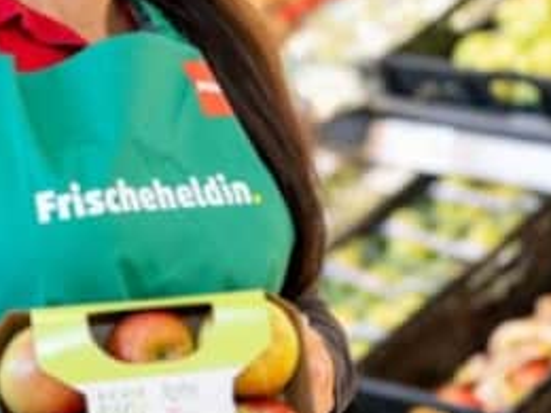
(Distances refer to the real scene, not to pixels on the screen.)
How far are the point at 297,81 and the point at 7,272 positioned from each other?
5.85ft

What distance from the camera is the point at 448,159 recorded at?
10.6ft

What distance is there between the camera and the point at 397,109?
3371 millimetres

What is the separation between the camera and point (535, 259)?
3520 millimetres

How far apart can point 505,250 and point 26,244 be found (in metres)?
1.80

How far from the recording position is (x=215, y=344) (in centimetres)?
168

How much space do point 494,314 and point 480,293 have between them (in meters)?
0.04

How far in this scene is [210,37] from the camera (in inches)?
82.2

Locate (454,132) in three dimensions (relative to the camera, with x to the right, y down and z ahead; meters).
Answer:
(0.25, -0.10, 3.26)

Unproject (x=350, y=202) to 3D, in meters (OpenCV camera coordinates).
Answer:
(0.13, -0.01, 3.90)

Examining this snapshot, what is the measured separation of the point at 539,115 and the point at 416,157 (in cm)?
20

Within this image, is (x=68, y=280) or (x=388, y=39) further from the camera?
(x=388, y=39)

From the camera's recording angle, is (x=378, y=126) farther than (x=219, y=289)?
Yes

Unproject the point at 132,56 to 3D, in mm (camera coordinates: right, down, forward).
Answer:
(-115, -121, 1855)

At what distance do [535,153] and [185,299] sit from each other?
145 cm

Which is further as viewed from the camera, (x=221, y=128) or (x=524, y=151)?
(x=524, y=151)

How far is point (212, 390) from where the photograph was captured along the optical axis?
1.66m

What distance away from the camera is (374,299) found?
11.8ft

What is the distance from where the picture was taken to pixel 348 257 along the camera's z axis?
12.2ft

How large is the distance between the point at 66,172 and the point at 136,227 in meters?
0.07

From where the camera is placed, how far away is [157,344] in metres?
1.68
